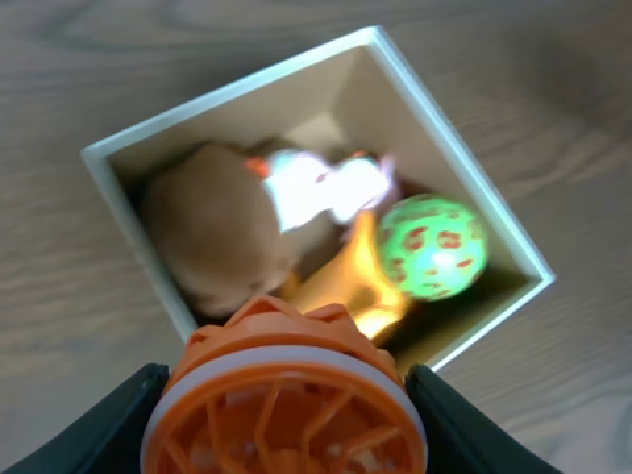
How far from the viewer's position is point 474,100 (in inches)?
15.79

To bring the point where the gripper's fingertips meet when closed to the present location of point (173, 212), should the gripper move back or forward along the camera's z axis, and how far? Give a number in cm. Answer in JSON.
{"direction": "forward", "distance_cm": 13.5}

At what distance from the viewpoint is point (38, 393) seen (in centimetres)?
25.7

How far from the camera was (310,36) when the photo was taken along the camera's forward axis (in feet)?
1.232

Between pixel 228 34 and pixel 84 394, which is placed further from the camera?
pixel 228 34

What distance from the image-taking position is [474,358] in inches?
13.32

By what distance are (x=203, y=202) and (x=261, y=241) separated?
40 millimetres

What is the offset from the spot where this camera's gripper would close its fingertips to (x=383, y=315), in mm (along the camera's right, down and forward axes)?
(49, 13, 164)

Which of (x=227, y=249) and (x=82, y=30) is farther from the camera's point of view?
(x=82, y=30)

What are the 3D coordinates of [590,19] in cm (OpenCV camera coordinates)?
(28.1, -22.5, 46.4)

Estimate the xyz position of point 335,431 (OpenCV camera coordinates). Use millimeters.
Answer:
(3, 33, 73)

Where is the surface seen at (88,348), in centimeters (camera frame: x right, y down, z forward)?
(-15.1, 7.4, 27.1)

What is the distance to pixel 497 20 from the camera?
0.433 meters

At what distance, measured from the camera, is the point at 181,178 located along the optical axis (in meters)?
0.239

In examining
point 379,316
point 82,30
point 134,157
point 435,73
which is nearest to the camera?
point 134,157

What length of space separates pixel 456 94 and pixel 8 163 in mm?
372

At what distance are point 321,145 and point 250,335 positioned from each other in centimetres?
28.7

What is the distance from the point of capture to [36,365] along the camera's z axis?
0.261m

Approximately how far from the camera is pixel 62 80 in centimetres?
31.1

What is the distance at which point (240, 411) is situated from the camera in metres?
0.071

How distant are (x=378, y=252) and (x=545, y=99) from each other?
27.4 cm

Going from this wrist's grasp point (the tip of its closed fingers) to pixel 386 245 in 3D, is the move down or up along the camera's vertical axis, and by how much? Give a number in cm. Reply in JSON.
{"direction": "up", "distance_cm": 2.9}

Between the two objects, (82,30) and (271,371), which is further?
(82,30)

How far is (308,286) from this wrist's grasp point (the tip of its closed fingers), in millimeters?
190

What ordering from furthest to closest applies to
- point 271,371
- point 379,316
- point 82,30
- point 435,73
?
point 435,73 > point 82,30 > point 379,316 > point 271,371

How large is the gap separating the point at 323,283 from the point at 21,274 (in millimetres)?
203

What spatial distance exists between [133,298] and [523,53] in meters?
0.419
